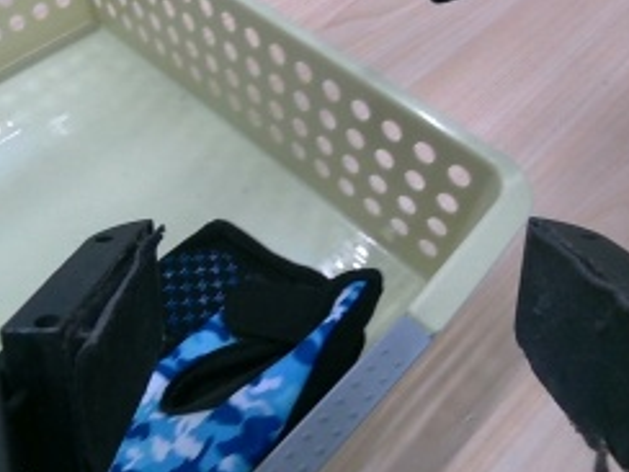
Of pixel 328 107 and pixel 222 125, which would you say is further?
pixel 222 125

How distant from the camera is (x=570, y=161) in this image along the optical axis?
0.287 m

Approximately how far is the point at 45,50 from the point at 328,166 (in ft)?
0.636

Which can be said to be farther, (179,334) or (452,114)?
(452,114)

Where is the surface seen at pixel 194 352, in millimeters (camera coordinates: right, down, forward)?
(-43, 41, 199)

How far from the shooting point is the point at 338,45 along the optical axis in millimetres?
333

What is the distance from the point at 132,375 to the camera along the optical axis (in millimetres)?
83

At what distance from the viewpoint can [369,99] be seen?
20.7 cm

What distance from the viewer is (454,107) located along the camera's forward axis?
30.6cm

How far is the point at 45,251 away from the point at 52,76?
118 millimetres

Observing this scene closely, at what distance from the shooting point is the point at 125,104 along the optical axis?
304 mm

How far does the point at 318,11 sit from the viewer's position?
349 mm

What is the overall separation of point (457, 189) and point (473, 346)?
71 mm

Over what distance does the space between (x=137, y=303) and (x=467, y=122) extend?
0.823ft

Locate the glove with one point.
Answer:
(241, 408)

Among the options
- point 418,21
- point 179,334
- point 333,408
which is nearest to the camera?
point 333,408

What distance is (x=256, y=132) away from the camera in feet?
0.923

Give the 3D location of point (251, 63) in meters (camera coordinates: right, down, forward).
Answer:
(-0.029, -0.078, 0.249)
